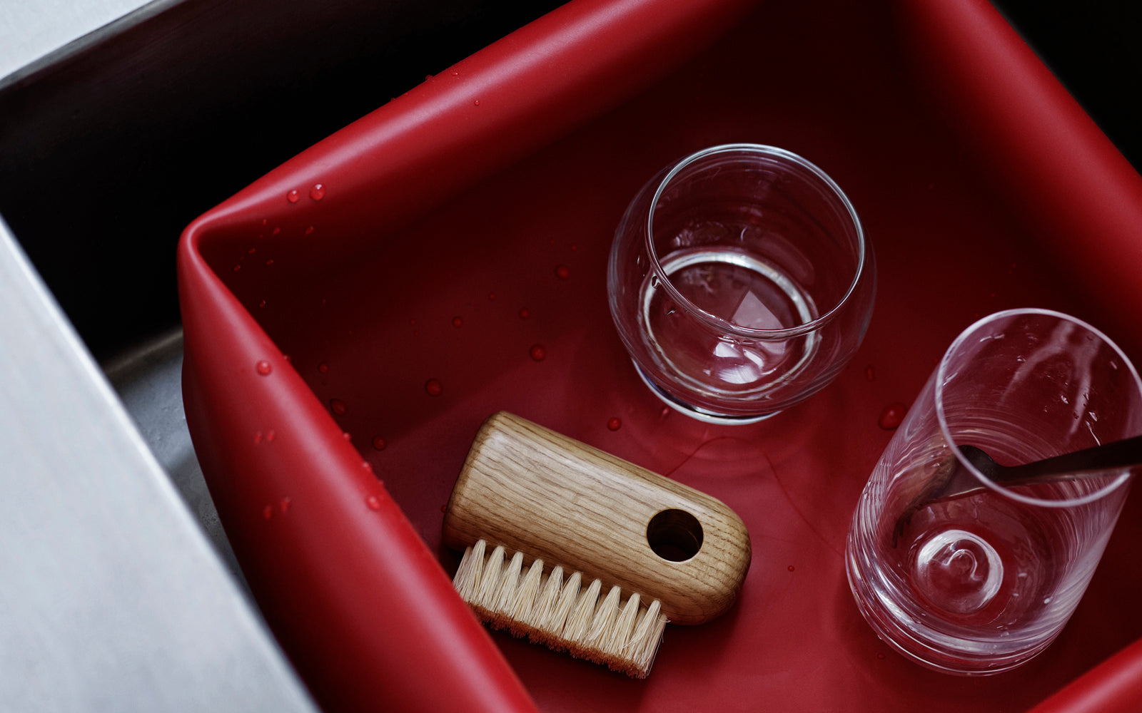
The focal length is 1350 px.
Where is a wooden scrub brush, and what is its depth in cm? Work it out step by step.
Location: (586, 547)
Endpoints: (451, 496), (732, 599)
Size in pixels = √((732 - 451)² + (599 - 496)²) = 299 px
Actual size ≈ 9.8 cm
Distance from the camera = focal length · actual size / size in pixels = 1350 · 9.8 / 299 = 44.2 cm
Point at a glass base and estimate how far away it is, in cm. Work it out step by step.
Location: (930, 639)
Endpoints: (852, 593), (1016, 667)
Size in pixels = √((1016 - 852)² + (667 - 593)²) = 180 px
Actual size ≈ 6.0 cm
Distance from the camera = focal length · actual size / size in pixels = 1350 · 6.0 / 180 = 45.0 cm
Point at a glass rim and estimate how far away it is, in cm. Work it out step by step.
Location: (719, 319)
Endpoints: (659, 187), (851, 294)
Size in pixels = √((851 - 659)² + (294 - 187)²) = 220 px
Actual size ≈ 7.5 cm
Distance from the camera = focal length · actual size / size in pixels = 1350 · 7.5 / 220 = 46.0 cm
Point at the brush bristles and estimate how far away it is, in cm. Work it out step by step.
Location: (559, 610)
Endpoints: (457, 570), (656, 647)
Size in pixels = √((656 - 457)² + (647 - 570)²) = 213 px
Actual size ≈ 6.9 cm
Distance from the camera = focal length · actual size / size in pixels = 1350 · 6.9 / 213 = 43.7 cm
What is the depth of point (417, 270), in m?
0.48
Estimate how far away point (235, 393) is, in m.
0.39
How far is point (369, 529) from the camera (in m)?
0.37
